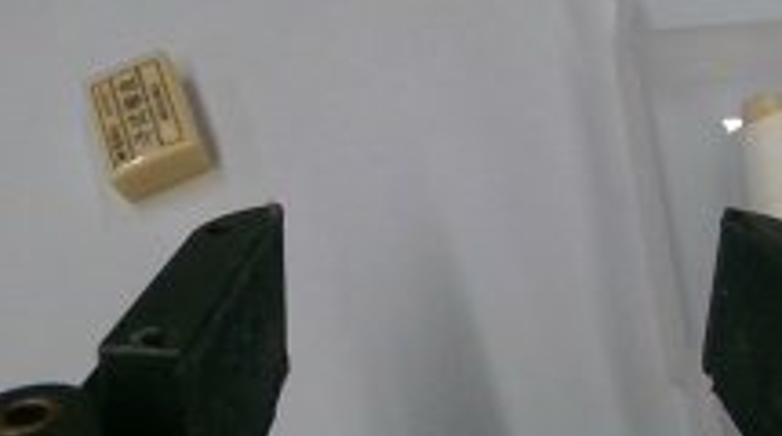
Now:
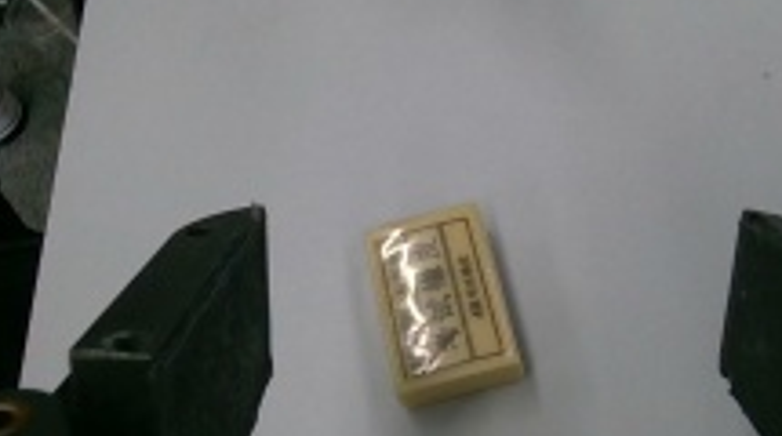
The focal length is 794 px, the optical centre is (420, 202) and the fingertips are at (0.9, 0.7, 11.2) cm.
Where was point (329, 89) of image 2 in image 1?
out of view
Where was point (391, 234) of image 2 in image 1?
[101, 79]
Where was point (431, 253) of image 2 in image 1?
[131, 86]
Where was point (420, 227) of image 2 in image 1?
[122, 71]
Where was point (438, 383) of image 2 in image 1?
[138, 167]
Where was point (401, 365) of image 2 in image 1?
[113, 161]
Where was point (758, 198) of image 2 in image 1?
[392, 39]
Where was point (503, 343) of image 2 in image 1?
[183, 133]
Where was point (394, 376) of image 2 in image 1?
[108, 170]
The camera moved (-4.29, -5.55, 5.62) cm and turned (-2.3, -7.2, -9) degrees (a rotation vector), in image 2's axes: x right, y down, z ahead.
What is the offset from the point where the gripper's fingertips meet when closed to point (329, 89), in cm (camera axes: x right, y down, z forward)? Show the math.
In image 1: out of view, so can't triangulate
Estimated depth ≈ 18.4 cm
Right of the camera = (x − centre x) × depth / focal length = (329 − 420) × 18.4 / 794 = -2.1 cm
Down from the camera = (y − centre y) × depth / focal length = (89 − 202) × 18.4 / 794 = -2.6 cm
From the fingertips = (right, down, depth) − fingertips = (-2.1, -2.6, 18.4) − (0.9, 0.7, 11.2) = (-3.0, -3.3, 7.2) cm
Would closing now pinch that exact spot? no
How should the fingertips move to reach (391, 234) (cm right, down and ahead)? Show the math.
In image 1: (101, 79)
Lens distortion: small
Without the rotation = (101, 79) rotated by (2.3, 7.2, 9) degrees = (234, 12)
Shift in y = 12 − 234 = -222 px
Pixels from centre = 12 − 202 = -190 px
Depth = (focal length × move down − pixels from centre × move ahead) / shift = (794 × (-5.55) − (-190) × 5.62) / (-222) = (-4406.7 − (-1067.8)) / (-222) = -3338.9 / (-222) = 15.0 cm
Right of the camera = (x − centre x) × depth / focal length = (391 − 420) × 15.0 / 794 = -0.5 cm
Down from the camera = (y − centre y) × depth / focal length = (234 − 202) × 15.0 / 794 = 0.6 cm
From the fingertips = (right, down, depth) − fingertips = (-0.5, 0.6, 15.0) − (0.9, 0.7, 11.2) = (-1.4, -0.1, 3.8) cm
Would closing now pinch that exact spot? no
